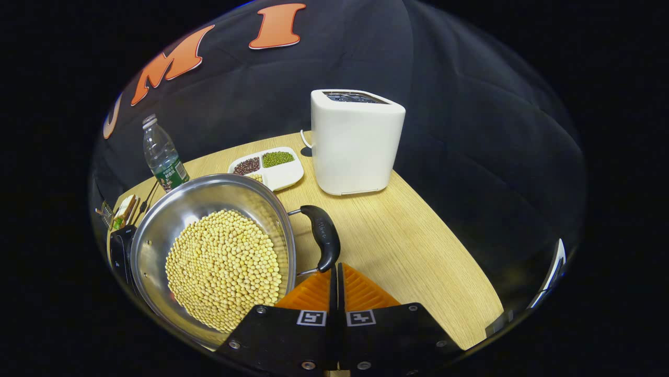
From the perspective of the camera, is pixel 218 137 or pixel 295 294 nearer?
pixel 295 294

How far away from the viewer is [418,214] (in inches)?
9.21

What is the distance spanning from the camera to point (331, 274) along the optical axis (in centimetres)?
11.8

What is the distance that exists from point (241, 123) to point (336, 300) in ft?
1.87

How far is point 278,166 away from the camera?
12.19 inches

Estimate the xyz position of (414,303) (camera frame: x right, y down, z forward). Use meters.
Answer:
(0.042, 0.067, 0.063)

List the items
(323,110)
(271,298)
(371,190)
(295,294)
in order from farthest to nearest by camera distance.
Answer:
(371,190) > (323,110) > (271,298) > (295,294)

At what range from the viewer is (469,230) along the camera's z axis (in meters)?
0.50

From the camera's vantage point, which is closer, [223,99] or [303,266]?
[303,266]

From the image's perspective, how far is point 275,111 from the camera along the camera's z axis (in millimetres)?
458

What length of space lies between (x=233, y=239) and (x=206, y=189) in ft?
0.33

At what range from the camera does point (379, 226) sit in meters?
0.22

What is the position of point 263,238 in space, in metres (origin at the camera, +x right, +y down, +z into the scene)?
(-0.096, 0.070, 0.202)

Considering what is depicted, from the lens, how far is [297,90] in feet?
1.41

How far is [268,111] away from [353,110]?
0.41 m

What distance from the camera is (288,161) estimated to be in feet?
1.08

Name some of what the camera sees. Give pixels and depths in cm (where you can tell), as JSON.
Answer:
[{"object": "white toaster", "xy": [355, 142], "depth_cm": 19.5}, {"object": "black induction cooktop", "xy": [119, 251]}, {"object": "steel pot", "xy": [209, 195], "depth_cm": 20.9}, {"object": "water bottle", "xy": [162, 154]}]

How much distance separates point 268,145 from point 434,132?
1.945 ft
